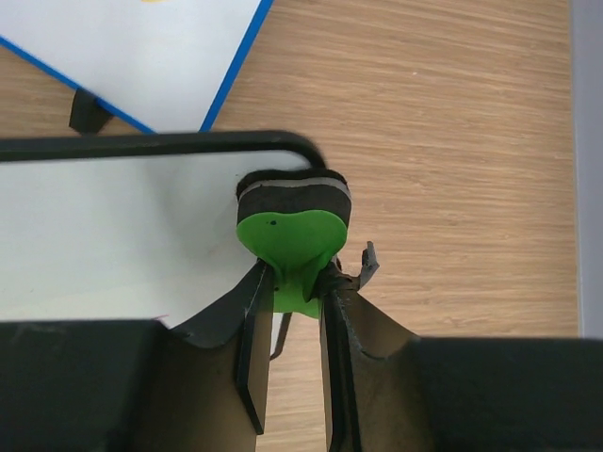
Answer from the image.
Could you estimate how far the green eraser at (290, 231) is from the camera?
122 mm
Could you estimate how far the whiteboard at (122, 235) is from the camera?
130 mm
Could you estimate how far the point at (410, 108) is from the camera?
335 mm
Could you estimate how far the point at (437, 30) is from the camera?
348 mm
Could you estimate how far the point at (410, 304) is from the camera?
325 mm
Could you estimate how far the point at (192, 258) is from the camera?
153 mm
